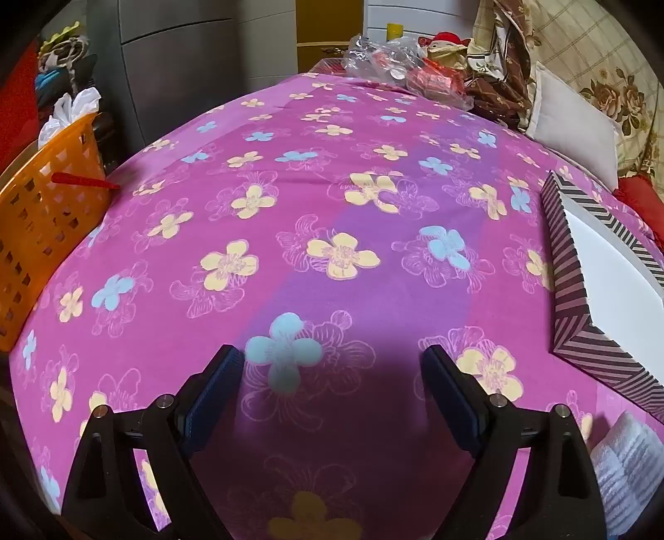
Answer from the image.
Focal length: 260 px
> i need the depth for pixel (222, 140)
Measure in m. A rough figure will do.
0.29 meters, roughly.
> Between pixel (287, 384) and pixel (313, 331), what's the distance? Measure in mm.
Close to 30 millimeters.
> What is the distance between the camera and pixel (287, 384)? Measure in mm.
Maybe 111 millimeters.
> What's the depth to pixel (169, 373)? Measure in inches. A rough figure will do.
I'd estimate 4 inches.
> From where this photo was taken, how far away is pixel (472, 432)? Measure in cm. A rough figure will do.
Approximately 6 centimeters.
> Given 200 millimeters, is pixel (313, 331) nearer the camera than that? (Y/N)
Y.
